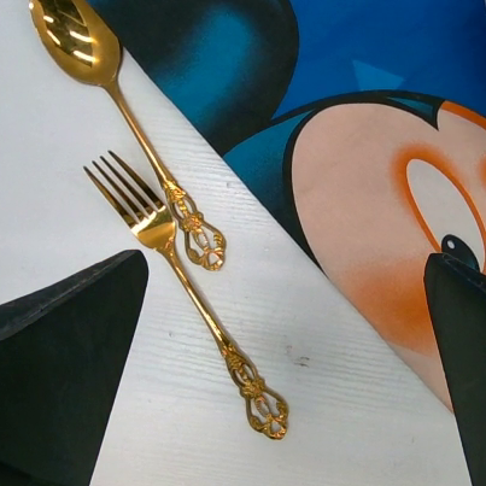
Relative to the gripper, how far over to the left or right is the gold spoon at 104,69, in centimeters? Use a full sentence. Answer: The horizontal offset in the image from the tool tip to the gold spoon at 104,69 is 11.9 cm left.
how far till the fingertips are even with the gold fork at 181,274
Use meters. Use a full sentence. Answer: In the gripper's forward direction, the gap from the tips to the gold fork at 181,274 measures 0.073 m.
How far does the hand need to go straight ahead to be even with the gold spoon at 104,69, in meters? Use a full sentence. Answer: Only counting the approach direction, the gold spoon at 104,69 is forward of the fingertip plane by 0.170 m.
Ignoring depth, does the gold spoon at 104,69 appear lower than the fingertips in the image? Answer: No.
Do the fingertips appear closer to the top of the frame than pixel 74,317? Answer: Yes.
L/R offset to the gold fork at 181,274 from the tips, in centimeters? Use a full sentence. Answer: The lateral move that lines the hand up with the gold fork at 181,274 is 7.0 cm left.
